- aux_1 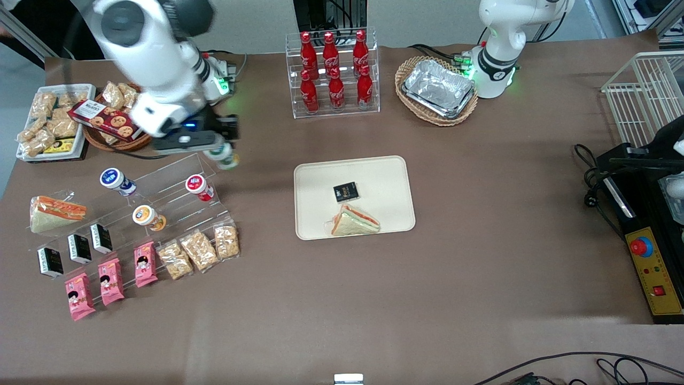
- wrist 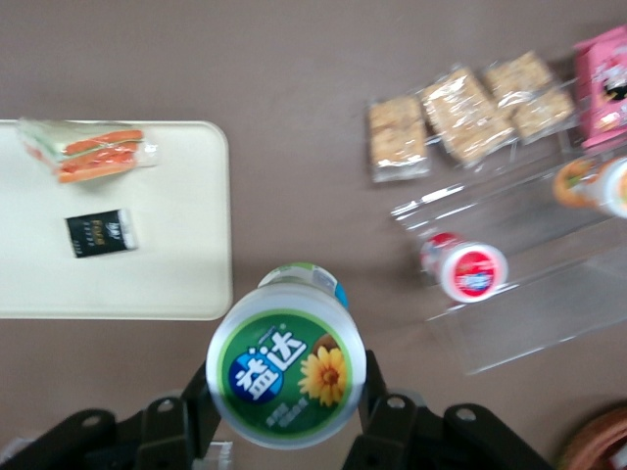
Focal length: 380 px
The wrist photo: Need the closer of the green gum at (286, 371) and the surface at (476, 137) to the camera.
The green gum at (286, 371).
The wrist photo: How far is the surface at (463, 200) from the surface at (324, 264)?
8.1 inches.
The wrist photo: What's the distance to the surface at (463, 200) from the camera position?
19.8 inches.
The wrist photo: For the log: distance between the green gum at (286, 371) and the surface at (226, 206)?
15.9 inches.
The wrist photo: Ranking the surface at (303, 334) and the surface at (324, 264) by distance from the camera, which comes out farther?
The surface at (324, 264).
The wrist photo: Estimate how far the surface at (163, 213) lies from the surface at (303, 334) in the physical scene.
17.2 inches.
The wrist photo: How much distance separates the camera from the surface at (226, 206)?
19.8 inches.
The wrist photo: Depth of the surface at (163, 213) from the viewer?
19.9 inches.
